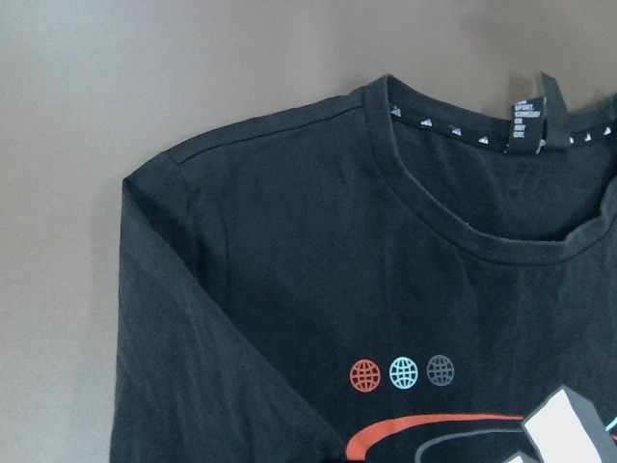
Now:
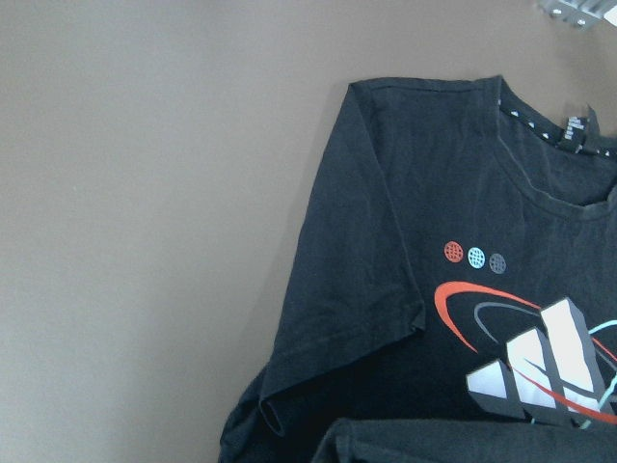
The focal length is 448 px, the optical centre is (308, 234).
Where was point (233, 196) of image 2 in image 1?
out of view
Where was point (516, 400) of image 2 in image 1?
out of view
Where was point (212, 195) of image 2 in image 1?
out of view
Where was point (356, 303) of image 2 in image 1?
out of view
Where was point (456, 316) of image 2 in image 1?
out of view
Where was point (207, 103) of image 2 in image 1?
out of view
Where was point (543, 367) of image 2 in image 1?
out of view
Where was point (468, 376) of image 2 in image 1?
out of view
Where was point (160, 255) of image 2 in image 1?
out of view
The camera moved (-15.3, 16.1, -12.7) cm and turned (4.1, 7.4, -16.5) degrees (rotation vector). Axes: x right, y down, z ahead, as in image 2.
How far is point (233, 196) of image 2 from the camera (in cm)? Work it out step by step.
Same point in image 1: out of view, so can't triangulate
Depth ≈ 31.4 cm
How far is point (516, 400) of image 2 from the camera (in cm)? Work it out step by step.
Same point in image 1: out of view, so can't triangulate
Depth ≈ 32.5 cm
